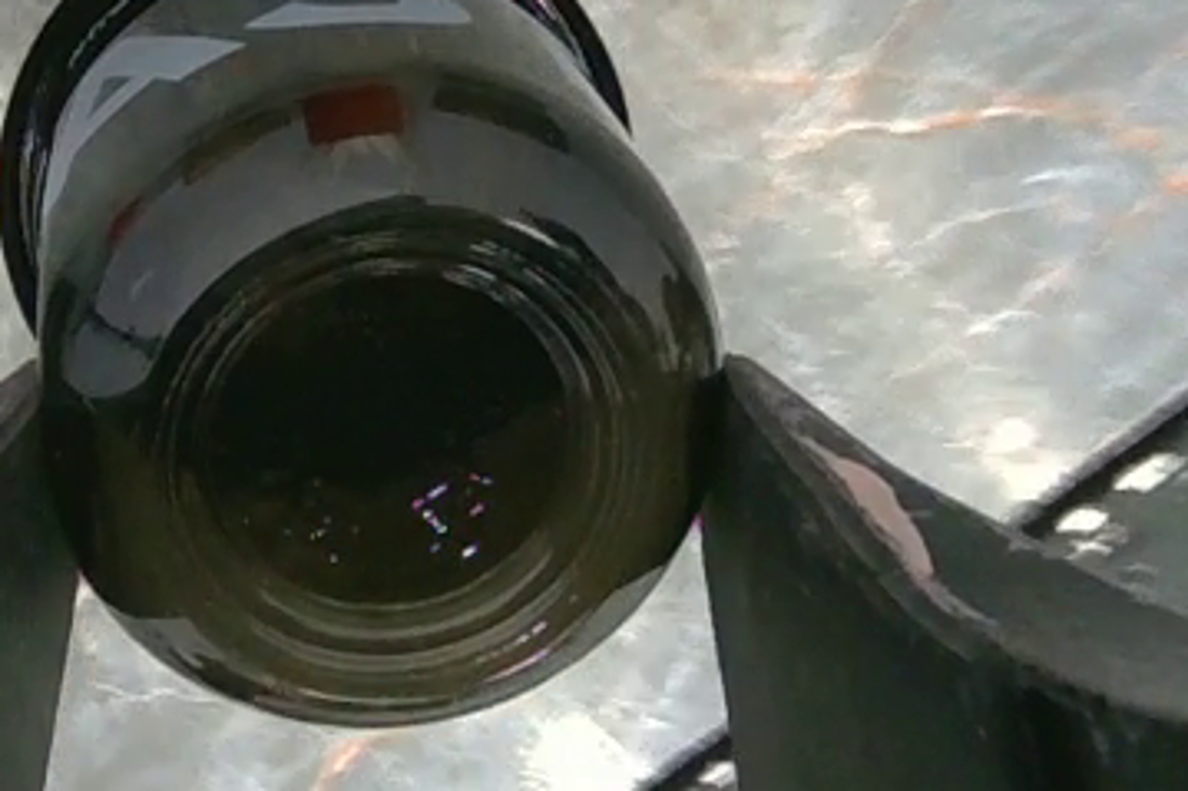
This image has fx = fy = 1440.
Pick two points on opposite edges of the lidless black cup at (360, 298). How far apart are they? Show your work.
Actual size ≈ 6.0 cm
Edges: (41, 363), (686, 232)
Size in pixels = √((686 − 41)² + (363 − 232)²) = 658 px
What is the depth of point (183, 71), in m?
0.145
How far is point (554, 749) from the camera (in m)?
0.295
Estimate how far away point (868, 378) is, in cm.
27.9
